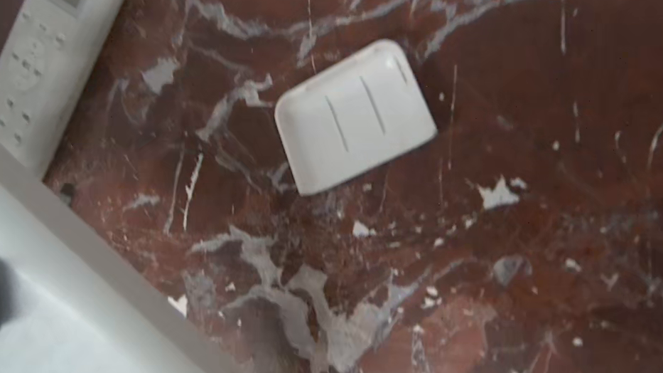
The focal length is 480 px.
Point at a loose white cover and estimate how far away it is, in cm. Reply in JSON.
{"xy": [354, 115], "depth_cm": 18.2}
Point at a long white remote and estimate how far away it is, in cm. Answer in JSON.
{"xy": [67, 23], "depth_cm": 23.6}
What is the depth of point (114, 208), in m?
0.231
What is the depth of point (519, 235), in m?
0.161
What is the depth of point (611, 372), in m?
0.146
